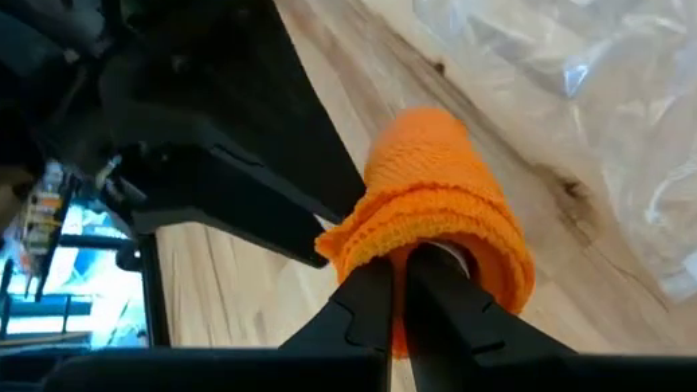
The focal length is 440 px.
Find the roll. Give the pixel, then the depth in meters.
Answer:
[443, 191], 0.100 meters

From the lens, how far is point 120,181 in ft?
0.568

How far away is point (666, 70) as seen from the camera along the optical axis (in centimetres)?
16.1

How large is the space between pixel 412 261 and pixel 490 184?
34 mm

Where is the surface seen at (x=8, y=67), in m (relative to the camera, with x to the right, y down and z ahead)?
(-0.097, -0.036, 0.122)

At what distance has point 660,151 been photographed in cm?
15.9

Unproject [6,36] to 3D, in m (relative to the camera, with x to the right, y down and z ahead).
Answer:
(-0.099, -0.046, 0.123)

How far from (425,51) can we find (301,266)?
0.177 metres

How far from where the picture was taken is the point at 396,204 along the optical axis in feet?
0.322

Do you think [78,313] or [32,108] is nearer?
[32,108]

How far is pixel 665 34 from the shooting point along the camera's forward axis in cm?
16.3

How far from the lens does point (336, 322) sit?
0.221ft

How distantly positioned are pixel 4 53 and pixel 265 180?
82 mm

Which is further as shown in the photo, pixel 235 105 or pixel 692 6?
pixel 692 6

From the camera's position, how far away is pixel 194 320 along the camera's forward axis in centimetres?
47.9

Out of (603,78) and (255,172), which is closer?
(255,172)

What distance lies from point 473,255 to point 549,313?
0.107 metres

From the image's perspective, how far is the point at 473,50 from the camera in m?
0.234
